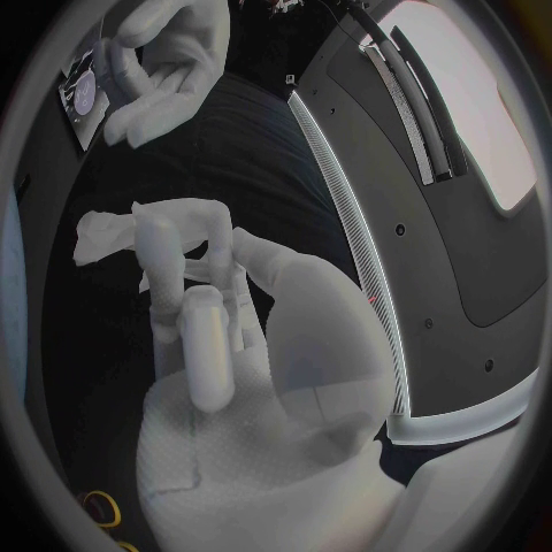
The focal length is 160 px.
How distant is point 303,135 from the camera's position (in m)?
1.65

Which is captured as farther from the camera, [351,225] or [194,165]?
[351,225]

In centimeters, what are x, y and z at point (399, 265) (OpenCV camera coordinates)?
(100.0, -6.5, 96.4)

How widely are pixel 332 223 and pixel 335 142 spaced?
2.712 feet

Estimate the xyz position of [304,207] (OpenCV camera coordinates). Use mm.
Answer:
(246, -409, 1107)

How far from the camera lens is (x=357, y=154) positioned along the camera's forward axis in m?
1.19

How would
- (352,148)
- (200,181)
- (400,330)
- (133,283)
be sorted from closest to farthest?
(133,283) < (200,181) < (400,330) < (352,148)

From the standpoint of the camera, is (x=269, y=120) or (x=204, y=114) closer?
(x=204, y=114)

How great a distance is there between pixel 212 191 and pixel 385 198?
1.30 m

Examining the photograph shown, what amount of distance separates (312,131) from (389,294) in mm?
1716

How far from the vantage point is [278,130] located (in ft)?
4.38

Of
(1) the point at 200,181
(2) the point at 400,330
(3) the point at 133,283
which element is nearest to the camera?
(3) the point at 133,283

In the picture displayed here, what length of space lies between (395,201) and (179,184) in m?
1.47

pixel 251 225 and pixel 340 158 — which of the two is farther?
pixel 340 158

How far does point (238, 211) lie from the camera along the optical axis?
0.76m

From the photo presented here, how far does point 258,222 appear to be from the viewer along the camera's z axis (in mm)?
810

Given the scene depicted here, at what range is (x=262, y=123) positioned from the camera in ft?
3.98

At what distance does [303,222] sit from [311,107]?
168.3 centimetres

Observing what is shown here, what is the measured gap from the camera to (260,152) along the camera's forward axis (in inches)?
40.42

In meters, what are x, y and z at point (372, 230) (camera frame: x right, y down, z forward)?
(0.868, -0.310, 1.151)

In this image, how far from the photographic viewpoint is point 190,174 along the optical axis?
65.5 centimetres

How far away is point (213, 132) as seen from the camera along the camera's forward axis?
2.703ft

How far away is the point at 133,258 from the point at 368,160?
173.7 centimetres
